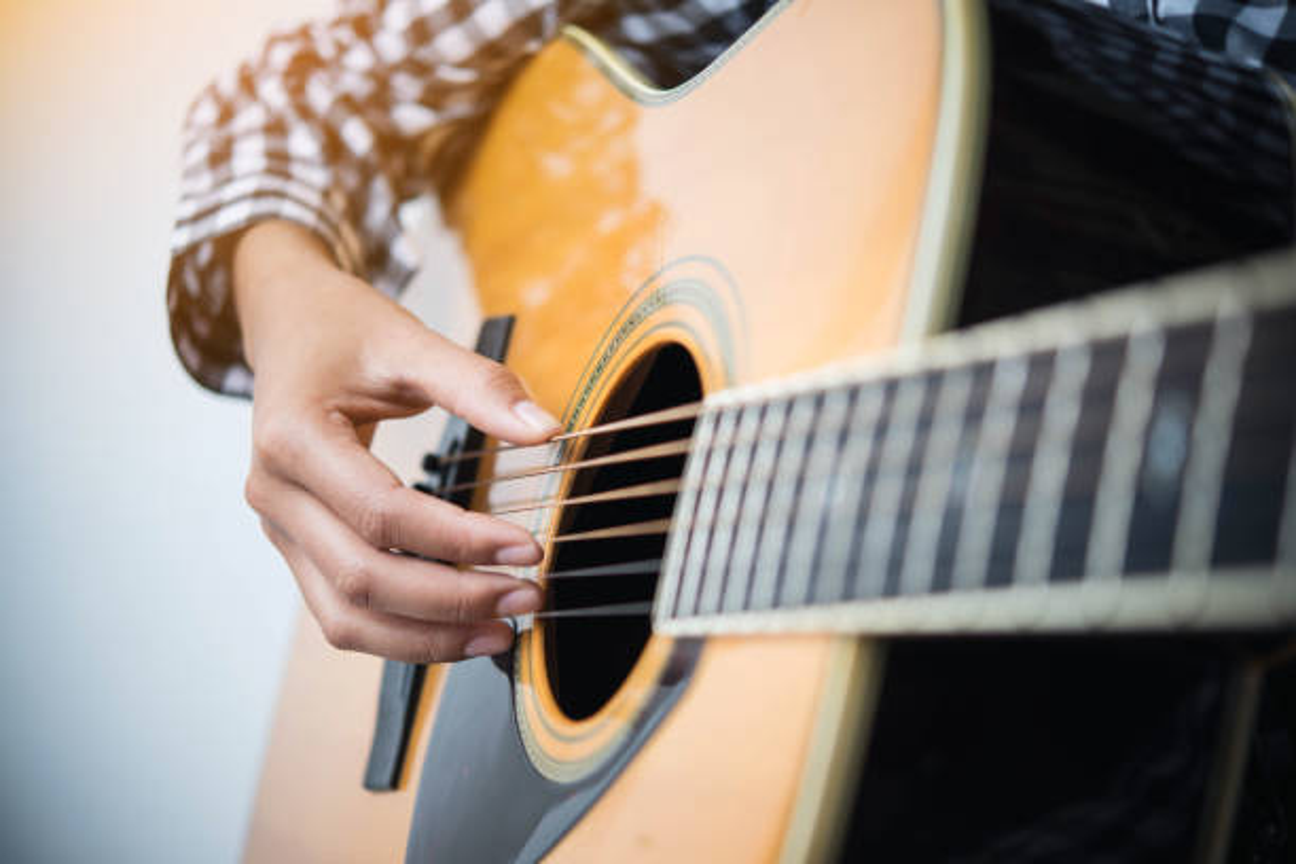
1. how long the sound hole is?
10.6 centimetres
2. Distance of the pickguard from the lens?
29.8 centimetres
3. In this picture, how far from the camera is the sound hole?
32.2 centimetres
